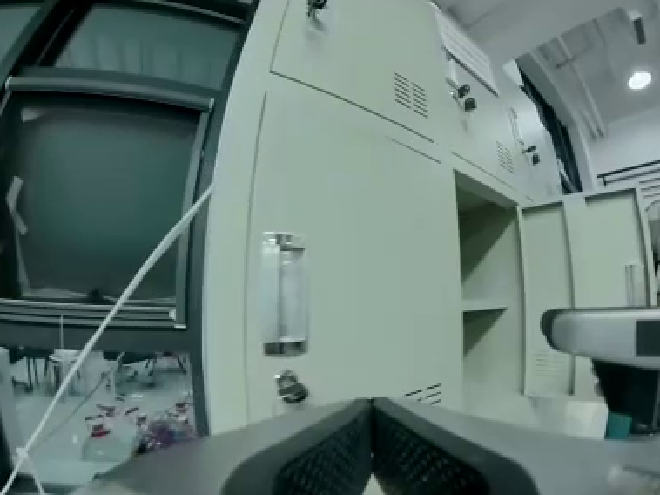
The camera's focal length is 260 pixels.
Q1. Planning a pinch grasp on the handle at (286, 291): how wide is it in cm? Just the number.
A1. 4.2

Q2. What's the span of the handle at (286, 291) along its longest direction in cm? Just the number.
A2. 10.0

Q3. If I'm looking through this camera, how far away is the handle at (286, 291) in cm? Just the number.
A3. 22.8

